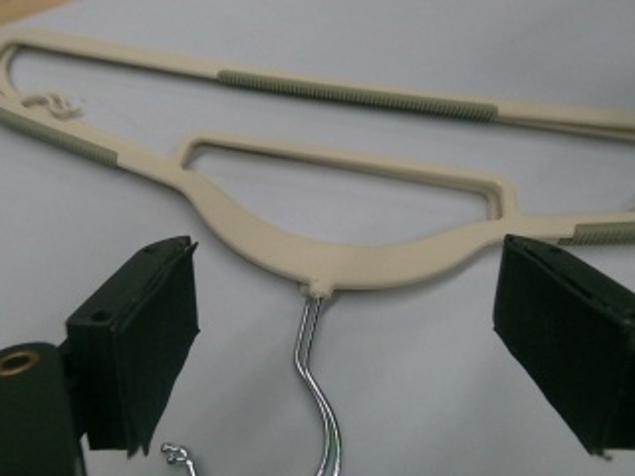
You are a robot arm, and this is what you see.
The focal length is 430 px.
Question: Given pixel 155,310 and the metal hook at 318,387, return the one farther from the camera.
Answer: the metal hook at 318,387

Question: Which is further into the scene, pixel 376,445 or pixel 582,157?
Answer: pixel 582,157

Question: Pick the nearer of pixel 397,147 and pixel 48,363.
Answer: pixel 48,363

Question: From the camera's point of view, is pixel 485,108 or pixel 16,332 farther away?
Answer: pixel 485,108

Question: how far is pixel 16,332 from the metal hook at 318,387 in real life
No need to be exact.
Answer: 4 inches

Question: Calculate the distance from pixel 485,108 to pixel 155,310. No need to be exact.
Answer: 8 inches

